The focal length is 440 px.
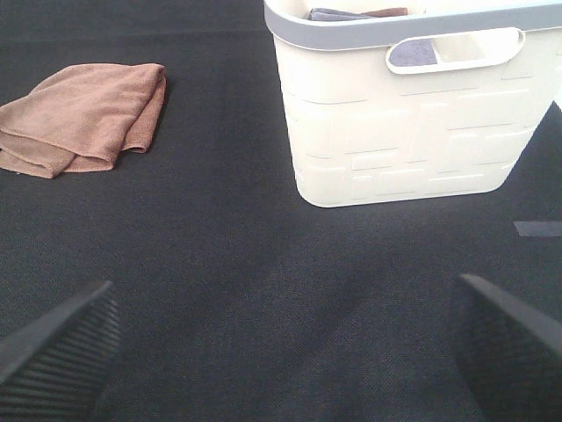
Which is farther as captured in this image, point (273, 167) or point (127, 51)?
point (127, 51)

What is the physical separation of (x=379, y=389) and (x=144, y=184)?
28.8cm

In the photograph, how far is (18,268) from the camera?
38.9cm

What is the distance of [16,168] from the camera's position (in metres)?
0.463

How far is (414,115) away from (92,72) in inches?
14.89

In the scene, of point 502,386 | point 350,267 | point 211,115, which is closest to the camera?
point 502,386

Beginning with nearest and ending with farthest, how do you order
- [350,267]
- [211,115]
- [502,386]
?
[502,386]
[350,267]
[211,115]

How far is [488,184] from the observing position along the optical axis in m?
0.417

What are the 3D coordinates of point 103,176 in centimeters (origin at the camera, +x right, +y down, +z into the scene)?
(-18.3, -2.0, 45.5)

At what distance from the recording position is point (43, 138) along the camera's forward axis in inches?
18.17

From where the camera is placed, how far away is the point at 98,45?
60.6 centimetres

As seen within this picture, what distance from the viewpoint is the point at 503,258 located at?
0.383 m

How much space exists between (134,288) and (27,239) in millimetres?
121

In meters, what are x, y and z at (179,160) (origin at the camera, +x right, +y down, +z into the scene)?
(-0.108, -0.038, 0.466)

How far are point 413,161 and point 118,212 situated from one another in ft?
0.910

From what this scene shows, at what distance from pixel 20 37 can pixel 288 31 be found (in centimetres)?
52.0

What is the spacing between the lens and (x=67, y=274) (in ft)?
1.259

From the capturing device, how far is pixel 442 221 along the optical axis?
409mm

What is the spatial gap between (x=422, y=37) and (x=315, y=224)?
0.189 m

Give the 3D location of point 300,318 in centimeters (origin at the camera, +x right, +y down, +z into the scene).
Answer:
(1.6, 9.8, 35.3)

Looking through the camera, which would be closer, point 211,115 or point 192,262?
point 192,262

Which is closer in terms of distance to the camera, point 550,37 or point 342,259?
point 550,37

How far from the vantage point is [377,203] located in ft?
1.392
